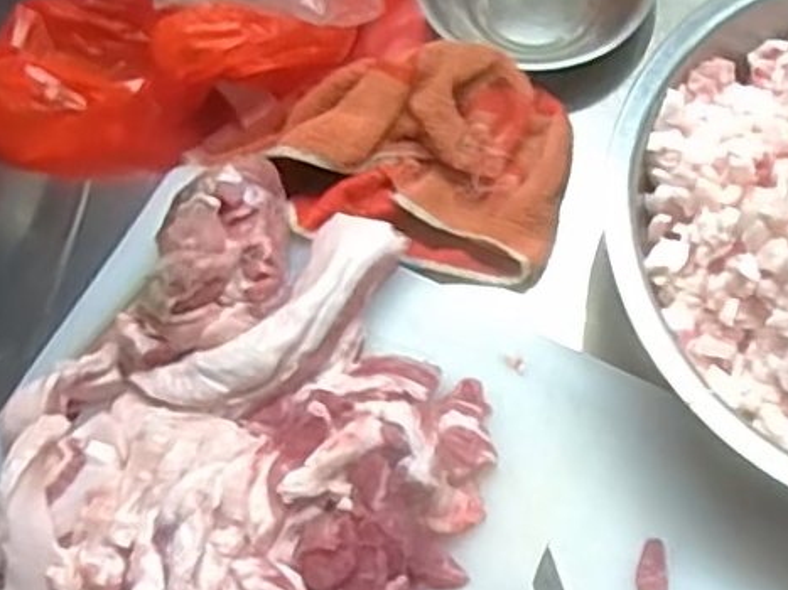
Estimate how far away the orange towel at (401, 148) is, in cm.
62.1
